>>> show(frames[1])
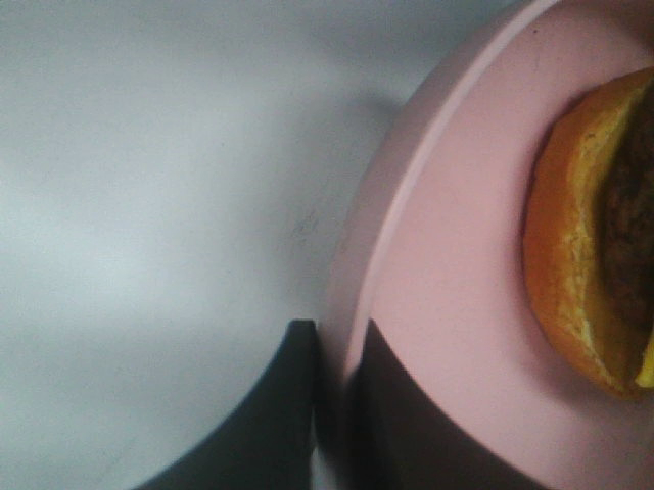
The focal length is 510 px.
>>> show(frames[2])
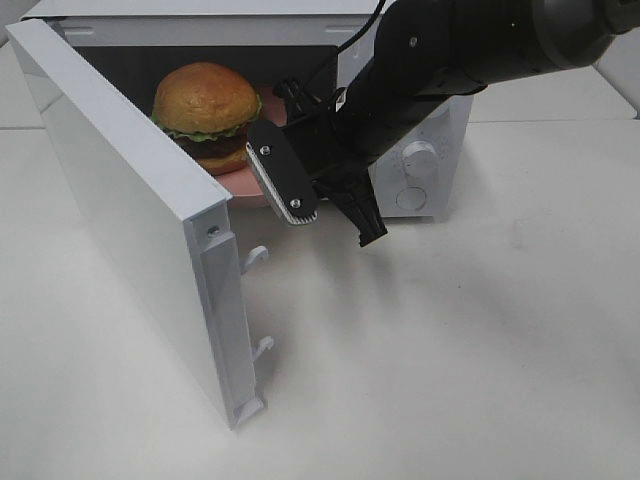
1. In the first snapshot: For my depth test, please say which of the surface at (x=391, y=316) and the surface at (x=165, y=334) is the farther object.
Probably the surface at (x=165, y=334).
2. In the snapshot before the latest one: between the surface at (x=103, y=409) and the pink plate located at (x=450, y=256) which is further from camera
the surface at (x=103, y=409)
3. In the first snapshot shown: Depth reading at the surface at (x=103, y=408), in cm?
Maybe 20.1 centimeters.
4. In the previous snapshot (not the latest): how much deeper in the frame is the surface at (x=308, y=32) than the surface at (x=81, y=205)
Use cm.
4.0 centimeters farther.
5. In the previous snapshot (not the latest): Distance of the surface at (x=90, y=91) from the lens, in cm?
Roughly 18.0 centimeters.
